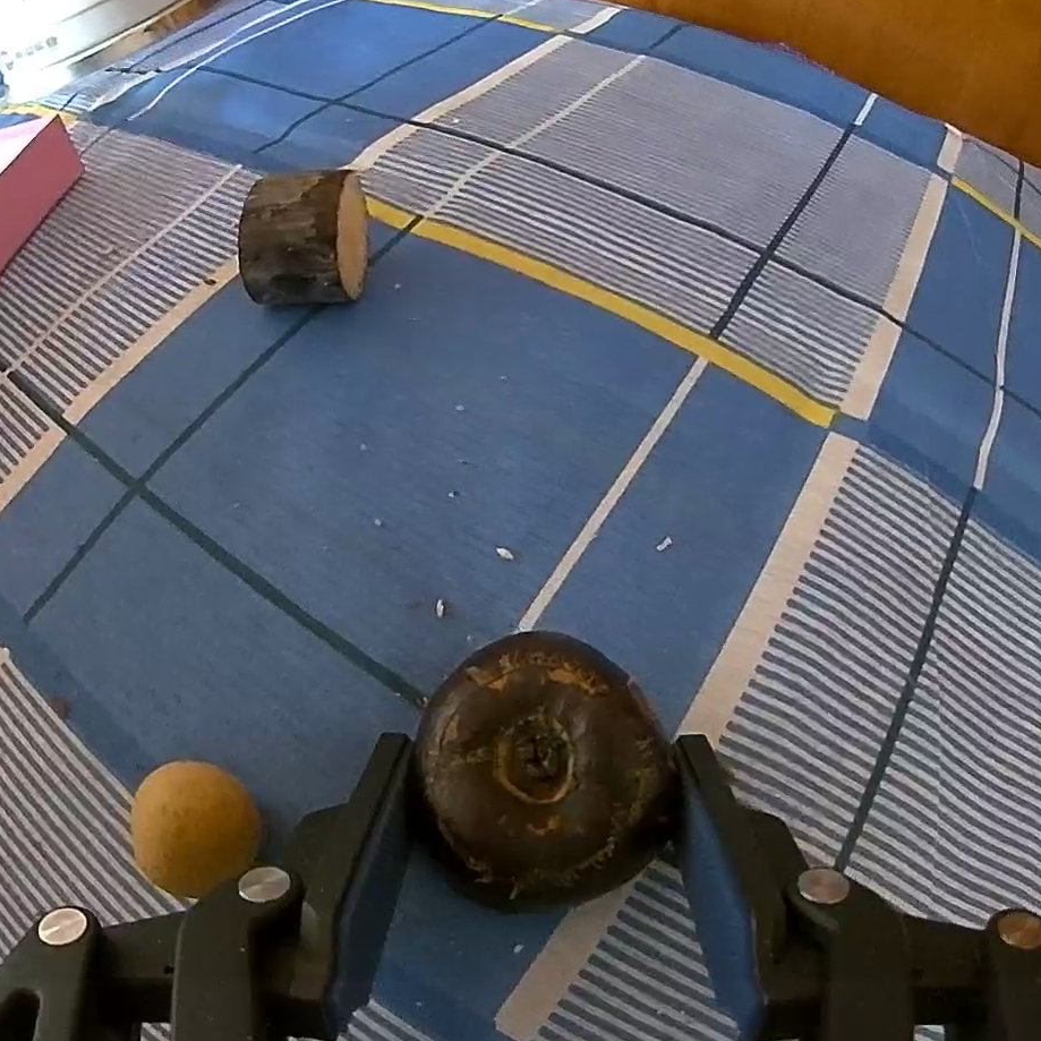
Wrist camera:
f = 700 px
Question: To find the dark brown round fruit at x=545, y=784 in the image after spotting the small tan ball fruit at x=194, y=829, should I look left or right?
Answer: right

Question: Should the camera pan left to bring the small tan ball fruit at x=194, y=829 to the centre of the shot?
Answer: yes

